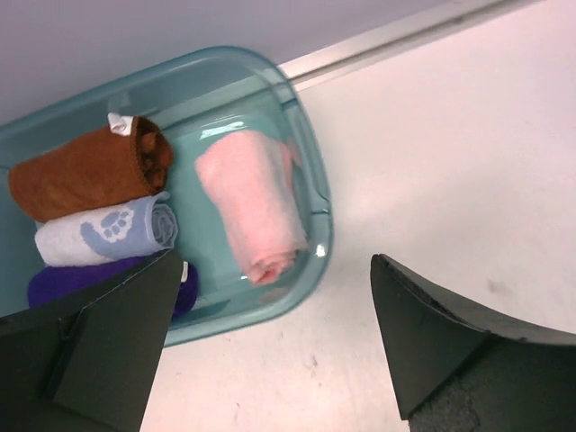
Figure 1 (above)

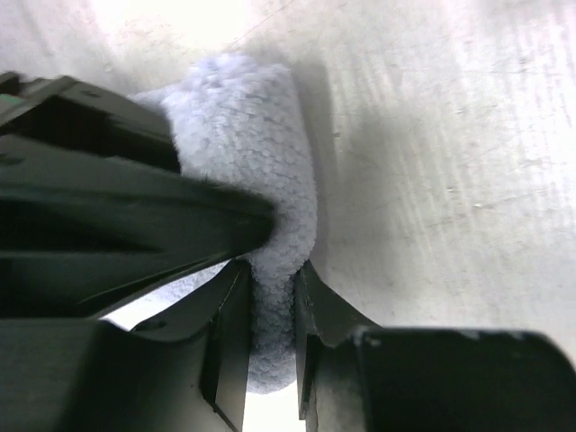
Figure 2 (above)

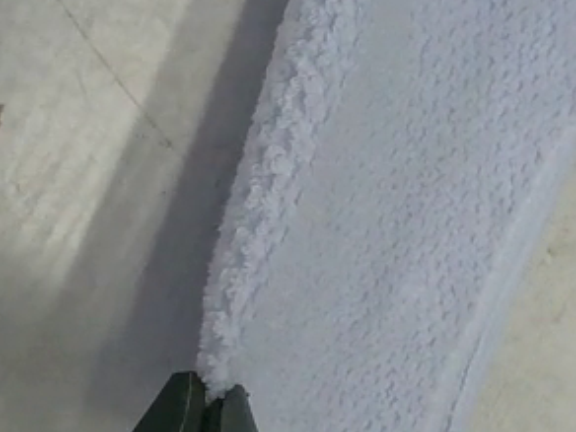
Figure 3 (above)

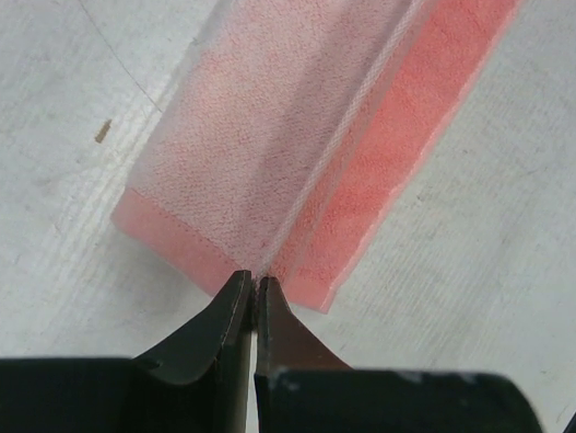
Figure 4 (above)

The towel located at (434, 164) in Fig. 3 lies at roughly 20.5 centimetres from the camera.
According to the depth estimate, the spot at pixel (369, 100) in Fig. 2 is 12.4 centimetres from the camera.
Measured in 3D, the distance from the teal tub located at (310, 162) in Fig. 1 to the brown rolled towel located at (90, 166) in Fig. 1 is 21.8 centimetres.
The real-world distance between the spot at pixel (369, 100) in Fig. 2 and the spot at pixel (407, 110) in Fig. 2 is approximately 1.3 centimetres.
